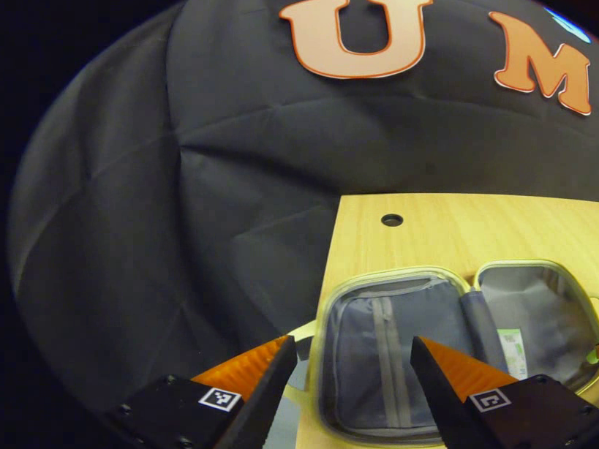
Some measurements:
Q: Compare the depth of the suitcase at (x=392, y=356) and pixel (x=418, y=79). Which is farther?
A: It would be pixel (x=418, y=79).
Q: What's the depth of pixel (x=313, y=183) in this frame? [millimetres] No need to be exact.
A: The depth is 689 millimeters.
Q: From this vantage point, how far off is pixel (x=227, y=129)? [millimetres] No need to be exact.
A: Maybe 576 millimeters.
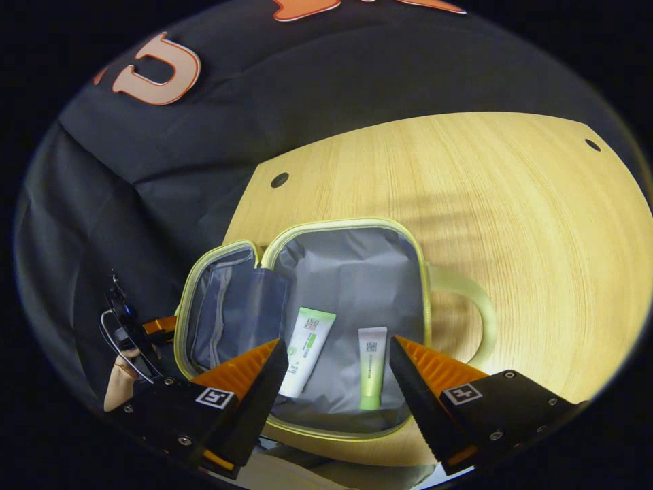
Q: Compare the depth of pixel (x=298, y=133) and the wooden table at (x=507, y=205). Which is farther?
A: It would be pixel (x=298, y=133).
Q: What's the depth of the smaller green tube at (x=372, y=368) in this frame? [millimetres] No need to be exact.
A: The depth is 225 millimeters.
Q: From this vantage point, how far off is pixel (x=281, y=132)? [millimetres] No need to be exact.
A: Maybe 494 millimeters.
